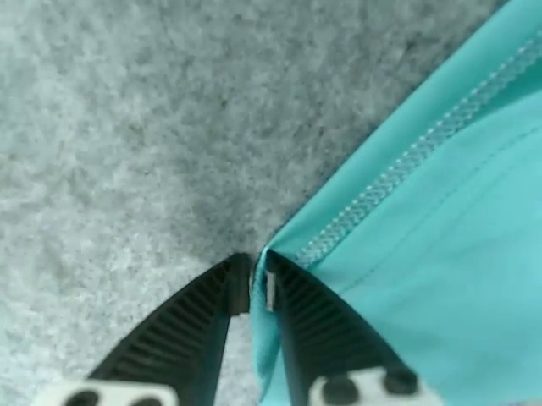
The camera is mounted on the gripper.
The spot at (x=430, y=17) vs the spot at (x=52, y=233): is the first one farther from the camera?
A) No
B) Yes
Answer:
A) No
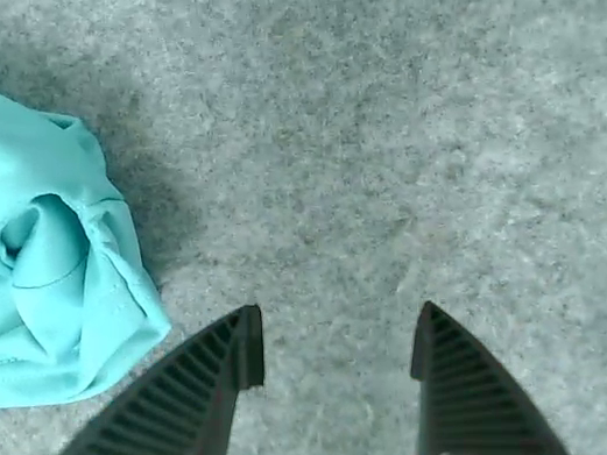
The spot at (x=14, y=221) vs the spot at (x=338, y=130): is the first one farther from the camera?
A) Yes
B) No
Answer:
B) No
